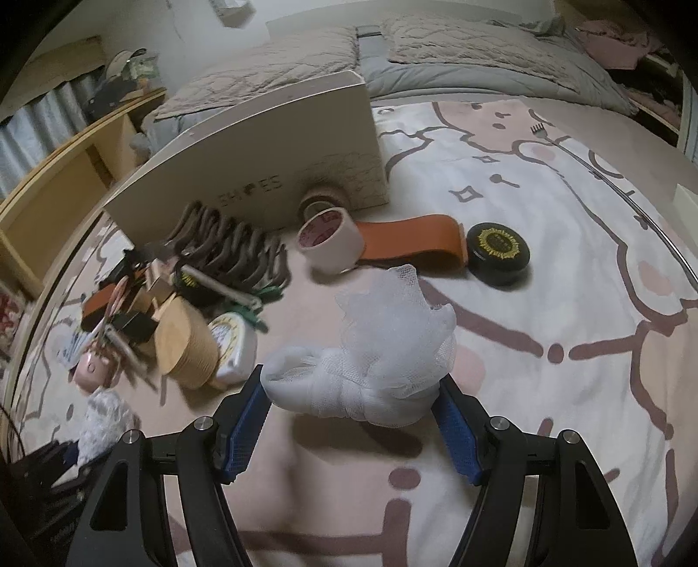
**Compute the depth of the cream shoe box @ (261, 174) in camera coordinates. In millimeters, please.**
Close to 203 mm.

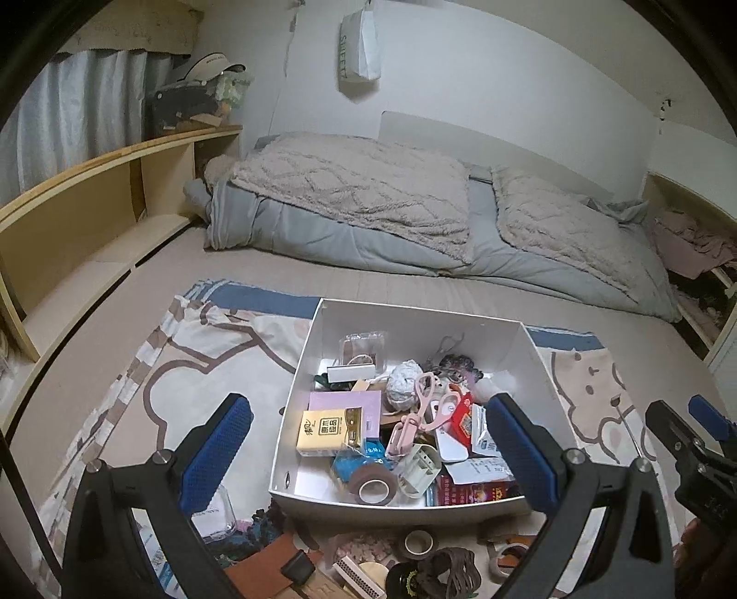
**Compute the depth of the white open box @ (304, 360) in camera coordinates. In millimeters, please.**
Close to 303 mm.

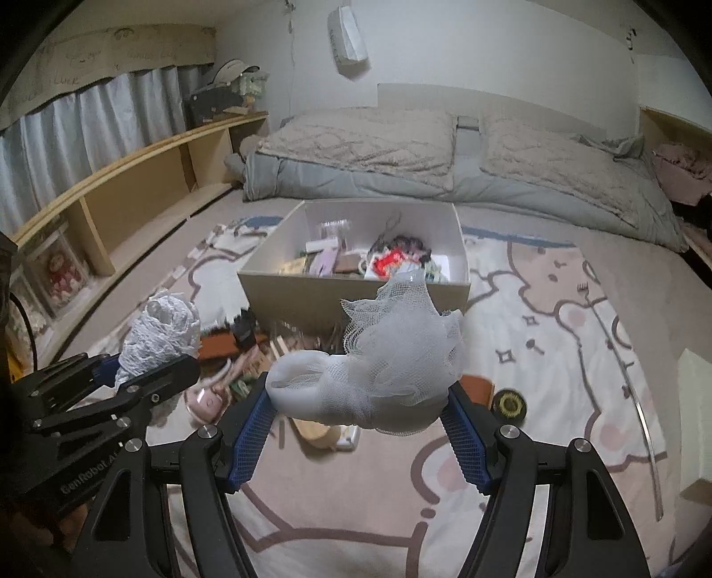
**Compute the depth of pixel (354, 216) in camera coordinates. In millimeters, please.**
Close to 528 mm.

